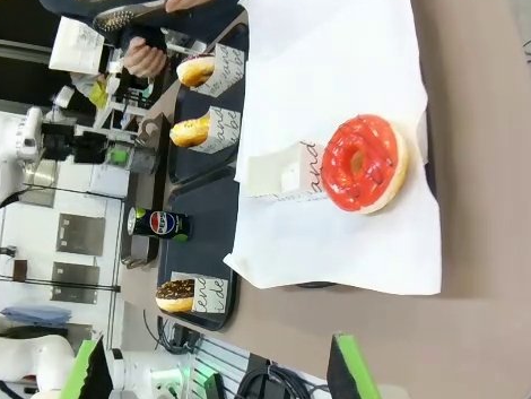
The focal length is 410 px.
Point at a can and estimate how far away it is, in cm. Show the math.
Location: (172, 225)
Endpoints: (127, 220), (190, 228)
Size in pixels = sqrt((190 - 127)**2 + (228 - 220)**2) = 64 px
Physical size ~ 12.2 cm
Distance from the camera = focal length * physical size / size in pixels = 410 * 12.2 / 64 = 78.2 cm
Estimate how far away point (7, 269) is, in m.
3.304
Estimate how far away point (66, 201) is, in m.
3.535
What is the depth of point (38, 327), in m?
3.367
